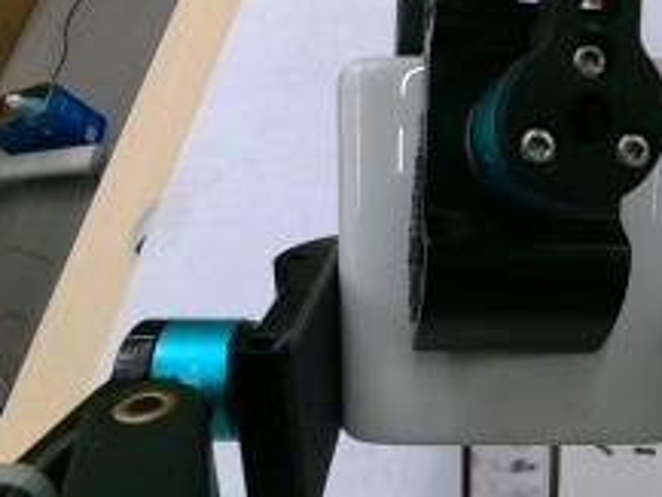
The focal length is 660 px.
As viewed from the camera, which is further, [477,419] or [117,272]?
[117,272]

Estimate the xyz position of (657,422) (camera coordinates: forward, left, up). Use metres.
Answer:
(0.081, -0.043, -0.023)

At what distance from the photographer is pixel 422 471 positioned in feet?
0.924

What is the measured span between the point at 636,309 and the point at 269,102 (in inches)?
15.24

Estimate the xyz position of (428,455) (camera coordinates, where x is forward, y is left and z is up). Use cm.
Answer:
(28.4, -4.3, -9.1)

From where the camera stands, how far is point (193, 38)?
20.99 inches

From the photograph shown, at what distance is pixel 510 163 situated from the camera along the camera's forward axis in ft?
0.231

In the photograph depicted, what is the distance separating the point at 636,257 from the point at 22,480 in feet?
0.239

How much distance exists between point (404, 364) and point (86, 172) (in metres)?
1.686

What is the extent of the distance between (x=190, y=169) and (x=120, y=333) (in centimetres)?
11.3

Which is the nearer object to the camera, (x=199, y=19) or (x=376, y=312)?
(x=376, y=312)

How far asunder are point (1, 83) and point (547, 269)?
2349 mm

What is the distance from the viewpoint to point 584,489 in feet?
0.716

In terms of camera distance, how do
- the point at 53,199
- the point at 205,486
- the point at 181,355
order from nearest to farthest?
the point at 205,486, the point at 181,355, the point at 53,199

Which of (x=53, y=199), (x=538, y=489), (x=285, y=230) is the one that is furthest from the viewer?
(x=53, y=199)

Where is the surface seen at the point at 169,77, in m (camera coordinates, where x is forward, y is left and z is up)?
(0.526, 0.116, 0.126)

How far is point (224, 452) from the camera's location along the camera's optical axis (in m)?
0.337

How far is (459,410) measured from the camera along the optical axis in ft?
0.281

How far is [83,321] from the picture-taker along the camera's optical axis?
45.5cm

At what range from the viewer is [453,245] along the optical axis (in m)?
0.077

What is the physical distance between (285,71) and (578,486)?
1.072 feet

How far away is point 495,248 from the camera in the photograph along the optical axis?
0.251ft

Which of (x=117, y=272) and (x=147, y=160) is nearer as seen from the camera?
(x=117, y=272)
